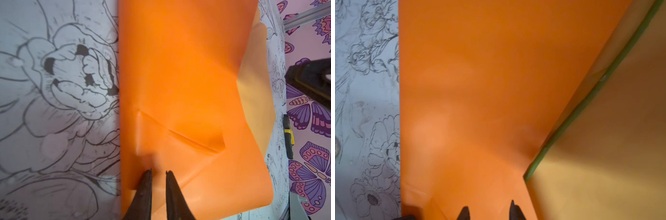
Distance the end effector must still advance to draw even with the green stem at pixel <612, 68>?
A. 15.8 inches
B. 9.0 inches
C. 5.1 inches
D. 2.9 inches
D. 2.9 inches
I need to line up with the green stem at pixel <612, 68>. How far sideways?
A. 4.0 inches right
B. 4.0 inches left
A. 4.0 inches right
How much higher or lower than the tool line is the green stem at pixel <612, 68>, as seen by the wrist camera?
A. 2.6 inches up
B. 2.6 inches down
A. 2.6 inches up
